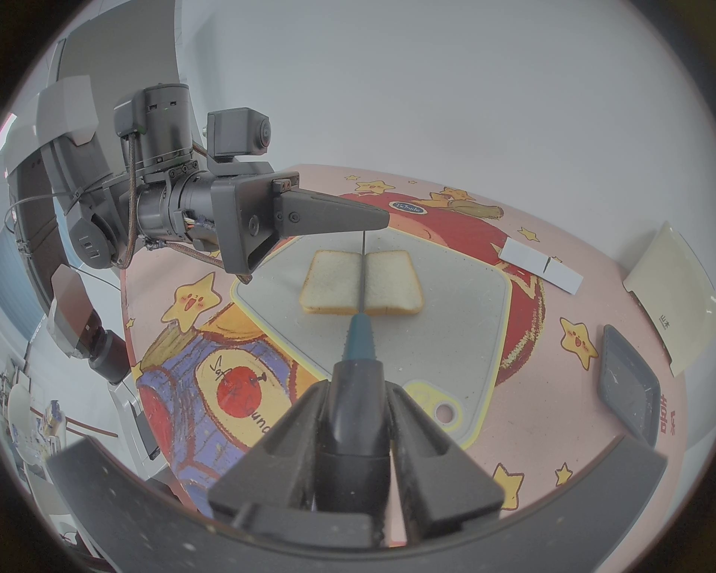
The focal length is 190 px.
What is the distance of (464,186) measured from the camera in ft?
1.132

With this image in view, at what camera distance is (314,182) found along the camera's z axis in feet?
1.270

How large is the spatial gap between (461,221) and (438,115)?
22.7 cm

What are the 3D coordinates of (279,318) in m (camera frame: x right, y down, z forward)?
(-0.067, 0.027, 0.157)

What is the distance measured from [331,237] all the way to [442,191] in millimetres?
264

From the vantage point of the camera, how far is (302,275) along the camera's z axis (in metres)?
0.191

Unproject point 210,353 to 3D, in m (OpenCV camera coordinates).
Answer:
(-0.126, 0.058, 0.137)

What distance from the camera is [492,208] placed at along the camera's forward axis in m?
0.301

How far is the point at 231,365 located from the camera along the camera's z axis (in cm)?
13.1

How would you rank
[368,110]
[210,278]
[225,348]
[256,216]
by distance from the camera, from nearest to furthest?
[256,216] → [225,348] → [210,278] → [368,110]

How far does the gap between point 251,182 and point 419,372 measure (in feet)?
0.497

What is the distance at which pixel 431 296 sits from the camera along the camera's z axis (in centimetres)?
16.7

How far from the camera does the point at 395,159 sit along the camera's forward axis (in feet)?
1.268

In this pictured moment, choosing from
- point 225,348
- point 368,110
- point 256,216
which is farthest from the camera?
point 368,110

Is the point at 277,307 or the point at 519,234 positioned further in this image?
the point at 519,234

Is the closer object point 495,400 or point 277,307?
point 495,400

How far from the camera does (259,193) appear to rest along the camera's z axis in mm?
91

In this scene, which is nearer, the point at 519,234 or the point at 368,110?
the point at 519,234

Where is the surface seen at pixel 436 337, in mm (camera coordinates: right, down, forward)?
(61, 39, 141)

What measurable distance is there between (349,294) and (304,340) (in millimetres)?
52

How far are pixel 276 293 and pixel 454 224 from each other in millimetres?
254

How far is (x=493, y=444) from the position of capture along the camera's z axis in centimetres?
8.6

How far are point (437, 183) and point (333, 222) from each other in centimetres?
36.7
